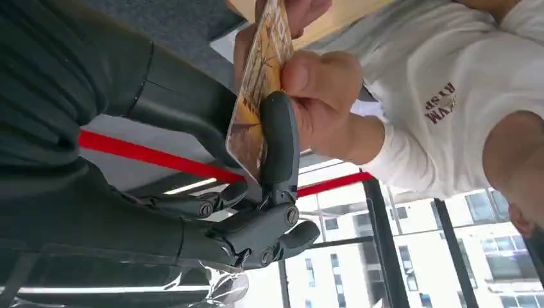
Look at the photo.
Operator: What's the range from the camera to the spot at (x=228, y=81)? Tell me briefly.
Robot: The distance from the camera to the spot at (x=228, y=81) is 1.93 m.
